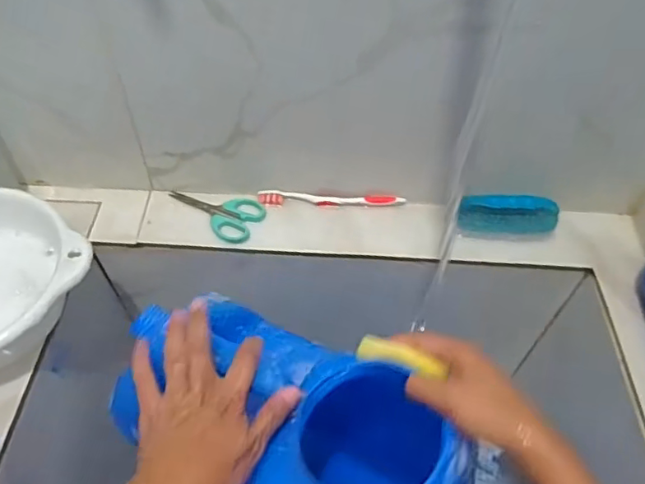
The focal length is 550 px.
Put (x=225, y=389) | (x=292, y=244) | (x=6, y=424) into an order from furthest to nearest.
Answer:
(x=292, y=244) → (x=6, y=424) → (x=225, y=389)

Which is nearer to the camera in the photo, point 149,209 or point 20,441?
point 20,441

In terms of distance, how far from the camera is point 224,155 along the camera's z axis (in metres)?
0.642

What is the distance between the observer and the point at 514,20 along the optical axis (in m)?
0.504

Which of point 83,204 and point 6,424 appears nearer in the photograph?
point 6,424

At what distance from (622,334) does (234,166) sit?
465 mm

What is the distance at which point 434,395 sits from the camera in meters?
0.387

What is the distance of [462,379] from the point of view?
0.388m

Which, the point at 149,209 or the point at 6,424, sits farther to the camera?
the point at 149,209

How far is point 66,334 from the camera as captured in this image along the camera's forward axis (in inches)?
22.89

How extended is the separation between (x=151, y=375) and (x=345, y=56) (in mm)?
344

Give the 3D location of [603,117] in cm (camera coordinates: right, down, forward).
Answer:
(30.0, -13.3, 58.8)

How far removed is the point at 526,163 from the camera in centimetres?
61.1

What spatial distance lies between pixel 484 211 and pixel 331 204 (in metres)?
0.180

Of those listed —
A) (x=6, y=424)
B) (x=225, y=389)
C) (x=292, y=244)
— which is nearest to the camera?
(x=225, y=389)

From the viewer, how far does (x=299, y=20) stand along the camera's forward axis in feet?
1.705

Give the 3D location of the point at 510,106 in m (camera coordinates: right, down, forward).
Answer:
(0.194, -0.140, 0.568)

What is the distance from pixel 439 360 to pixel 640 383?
26.2 cm

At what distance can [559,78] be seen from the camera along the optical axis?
22.22 inches

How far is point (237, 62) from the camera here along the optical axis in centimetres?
54.3

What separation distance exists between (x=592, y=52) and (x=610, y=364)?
1.076 ft

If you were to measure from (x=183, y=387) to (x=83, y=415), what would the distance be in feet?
0.866

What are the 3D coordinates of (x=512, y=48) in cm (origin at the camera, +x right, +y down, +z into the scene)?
(18.0, -18.4, 52.3)
